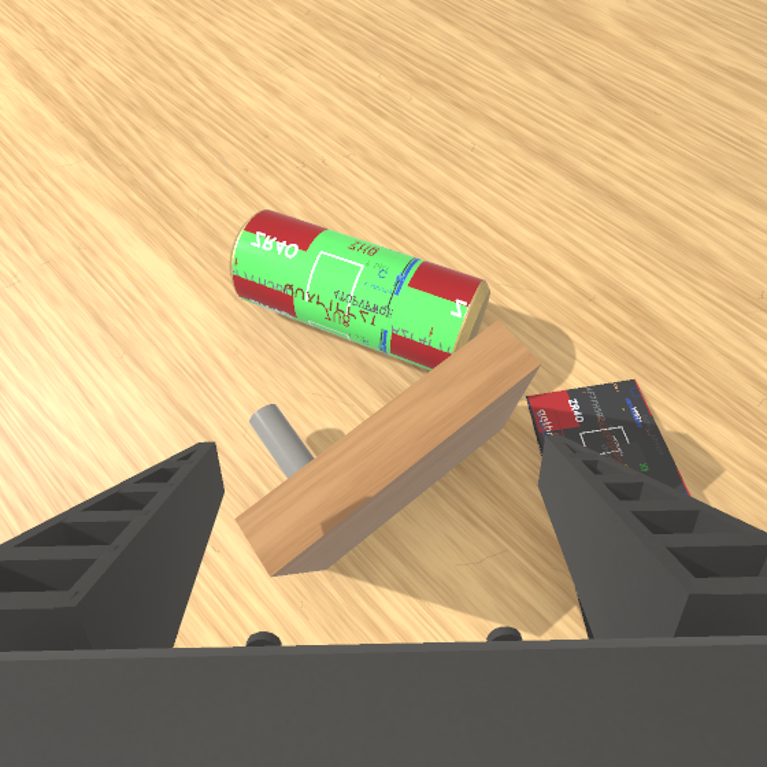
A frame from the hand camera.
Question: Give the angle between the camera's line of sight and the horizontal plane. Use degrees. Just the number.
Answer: 70

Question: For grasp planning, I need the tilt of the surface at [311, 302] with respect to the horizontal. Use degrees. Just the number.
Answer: 56

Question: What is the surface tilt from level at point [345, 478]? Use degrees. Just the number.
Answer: 0

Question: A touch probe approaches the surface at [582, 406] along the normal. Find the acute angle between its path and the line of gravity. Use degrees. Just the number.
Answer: 12

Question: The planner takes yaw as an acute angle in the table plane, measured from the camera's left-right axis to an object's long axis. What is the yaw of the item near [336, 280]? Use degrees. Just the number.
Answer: 24

